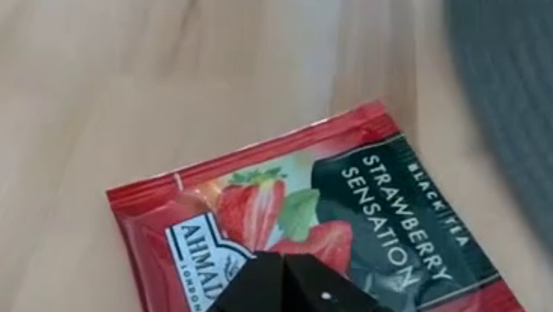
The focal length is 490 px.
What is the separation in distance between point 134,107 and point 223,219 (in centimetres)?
3.4

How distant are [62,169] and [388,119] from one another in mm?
69

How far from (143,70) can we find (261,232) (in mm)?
49

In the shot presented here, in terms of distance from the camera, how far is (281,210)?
96mm

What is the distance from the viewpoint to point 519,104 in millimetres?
113

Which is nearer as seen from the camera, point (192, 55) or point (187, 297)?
point (187, 297)

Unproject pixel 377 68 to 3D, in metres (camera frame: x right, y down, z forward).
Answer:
(0.022, -0.020, 0.115)

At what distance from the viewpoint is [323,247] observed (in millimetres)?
91

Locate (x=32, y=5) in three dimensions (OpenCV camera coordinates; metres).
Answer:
(-0.066, -0.041, 0.131)

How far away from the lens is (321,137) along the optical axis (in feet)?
0.342

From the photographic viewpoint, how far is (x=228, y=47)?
0.118 metres

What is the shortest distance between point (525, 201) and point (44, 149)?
0.100 m

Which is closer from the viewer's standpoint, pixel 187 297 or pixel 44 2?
pixel 187 297

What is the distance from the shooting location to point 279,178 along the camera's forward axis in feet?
0.326

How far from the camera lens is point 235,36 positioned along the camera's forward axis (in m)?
0.120

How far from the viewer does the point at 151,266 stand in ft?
0.294

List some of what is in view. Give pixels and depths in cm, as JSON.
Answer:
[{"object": "red tea sachet", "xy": [351, 225], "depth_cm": 9.4}]
